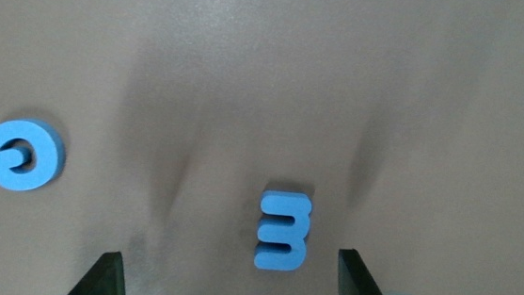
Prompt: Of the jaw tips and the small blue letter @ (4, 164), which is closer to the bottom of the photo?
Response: the jaw tips

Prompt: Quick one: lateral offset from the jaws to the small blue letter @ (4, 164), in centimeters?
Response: 10.0 cm left

